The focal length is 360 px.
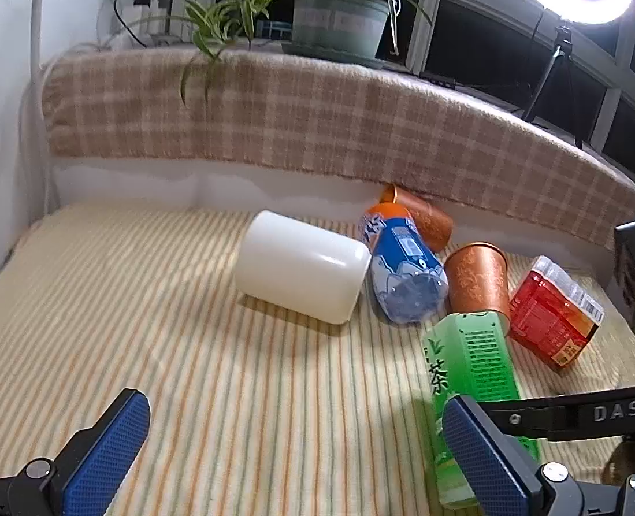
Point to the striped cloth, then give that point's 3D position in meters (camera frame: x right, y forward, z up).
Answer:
(188, 392), at (-0.087, 0.216, -0.089)

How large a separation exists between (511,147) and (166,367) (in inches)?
18.05

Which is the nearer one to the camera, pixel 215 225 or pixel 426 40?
pixel 215 225

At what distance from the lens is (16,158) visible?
315 millimetres

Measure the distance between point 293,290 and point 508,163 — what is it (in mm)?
343

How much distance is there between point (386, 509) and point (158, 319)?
221mm

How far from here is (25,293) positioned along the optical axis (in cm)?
25.1

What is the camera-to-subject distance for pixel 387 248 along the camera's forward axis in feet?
1.044

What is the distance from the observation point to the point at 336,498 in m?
0.175

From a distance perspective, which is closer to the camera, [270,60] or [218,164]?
[270,60]

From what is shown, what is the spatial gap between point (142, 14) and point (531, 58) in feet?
3.993

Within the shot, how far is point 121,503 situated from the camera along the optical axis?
14.1cm

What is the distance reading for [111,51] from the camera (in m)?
0.323

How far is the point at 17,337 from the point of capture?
0.693 feet

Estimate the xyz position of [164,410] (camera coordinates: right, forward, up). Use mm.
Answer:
(-99, 200, -98)

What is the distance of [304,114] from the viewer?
14.84 inches

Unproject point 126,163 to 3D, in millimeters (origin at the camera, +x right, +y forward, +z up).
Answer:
(-238, 395, 126)
